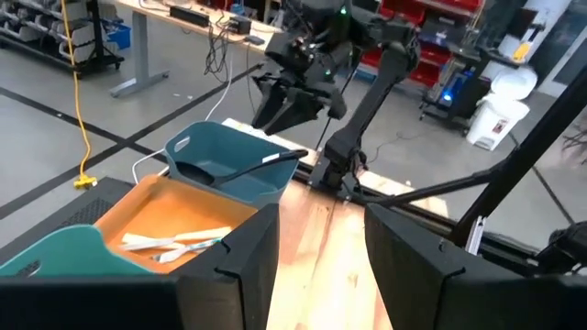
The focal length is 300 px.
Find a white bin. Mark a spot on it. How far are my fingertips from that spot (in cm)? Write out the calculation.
Where the fingertips would meet: at (323, 219), depth ≈ 11.0 cm
White bin: at (500, 113), depth ≈ 336.3 cm
Ahead = object depth − fingertip depth = 336.3 − 11.0 = 325.3 cm
Right of the fingertips ≈ 232.8 cm
Down from the fingertips ≈ -64.2 cm
Straight-line distance = √(ahead² + right² + down²) = √(325.3² + 232.8² + (-64.2)²) = 405.1 cm
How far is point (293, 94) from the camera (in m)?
0.429
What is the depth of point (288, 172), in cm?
72.8
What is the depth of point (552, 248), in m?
0.743
